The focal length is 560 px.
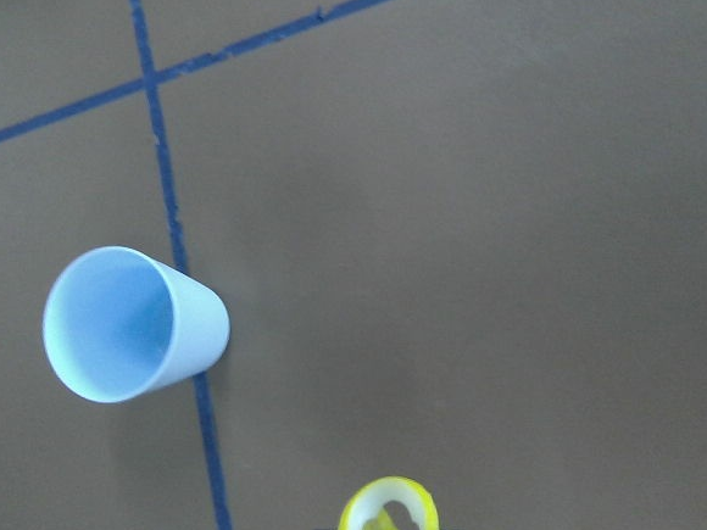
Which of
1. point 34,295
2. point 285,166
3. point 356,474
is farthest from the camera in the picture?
point 34,295

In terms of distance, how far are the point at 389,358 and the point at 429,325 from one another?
3.0cm

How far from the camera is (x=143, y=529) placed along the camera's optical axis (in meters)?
0.347

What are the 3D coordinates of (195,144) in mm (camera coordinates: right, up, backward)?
(-107, 82, -378)

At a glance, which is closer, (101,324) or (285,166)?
(101,324)

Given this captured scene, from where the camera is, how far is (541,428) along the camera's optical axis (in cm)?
30.7

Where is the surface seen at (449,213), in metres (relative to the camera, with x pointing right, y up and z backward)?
(0.056, 0.030, -0.334)

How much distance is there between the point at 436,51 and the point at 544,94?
2.77 inches

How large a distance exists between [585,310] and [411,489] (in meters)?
0.188

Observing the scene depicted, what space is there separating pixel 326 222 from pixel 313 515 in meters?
0.173

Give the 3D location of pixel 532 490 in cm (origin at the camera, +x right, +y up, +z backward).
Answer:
(9.5, -12.0, -30.4)

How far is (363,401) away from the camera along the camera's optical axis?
0.330 m

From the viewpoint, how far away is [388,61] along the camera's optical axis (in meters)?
0.355

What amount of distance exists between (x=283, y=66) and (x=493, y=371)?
0.767 ft

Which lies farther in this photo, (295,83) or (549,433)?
(295,83)

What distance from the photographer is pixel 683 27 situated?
31.9 centimetres

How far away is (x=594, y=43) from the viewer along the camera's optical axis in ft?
1.078

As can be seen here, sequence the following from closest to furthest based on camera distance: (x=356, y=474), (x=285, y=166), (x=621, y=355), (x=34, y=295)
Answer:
(x=621, y=355) → (x=356, y=474) → (x=285, y=166) → (x=34, y=295)

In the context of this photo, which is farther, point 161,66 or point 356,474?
point 161,66

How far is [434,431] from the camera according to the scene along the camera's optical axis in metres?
0.319

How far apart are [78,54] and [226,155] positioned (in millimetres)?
150

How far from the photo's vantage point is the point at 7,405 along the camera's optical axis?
0.381 meters

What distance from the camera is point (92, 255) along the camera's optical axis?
0.946ft
